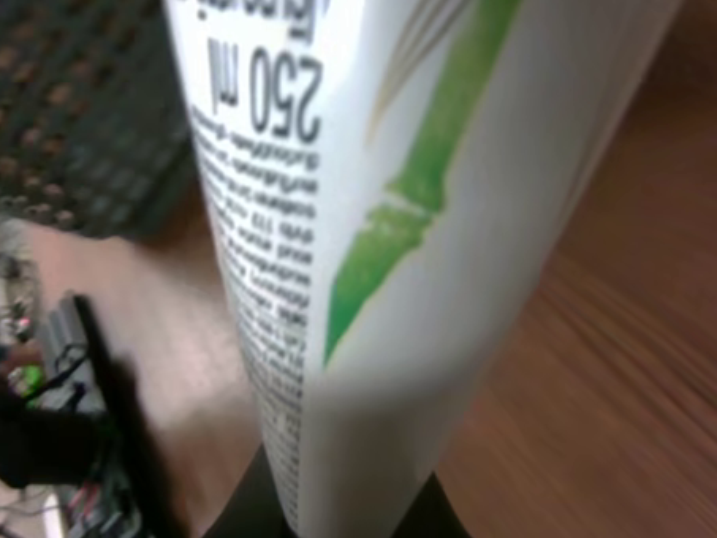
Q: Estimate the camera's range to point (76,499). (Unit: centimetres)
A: 43.3
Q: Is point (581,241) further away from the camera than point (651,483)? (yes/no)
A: Yes.
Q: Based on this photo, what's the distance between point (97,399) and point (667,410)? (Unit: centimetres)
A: 44.7
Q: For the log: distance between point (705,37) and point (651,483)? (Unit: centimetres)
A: 27.3
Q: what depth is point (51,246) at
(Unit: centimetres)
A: 65.1
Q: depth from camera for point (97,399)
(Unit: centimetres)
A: 46.3
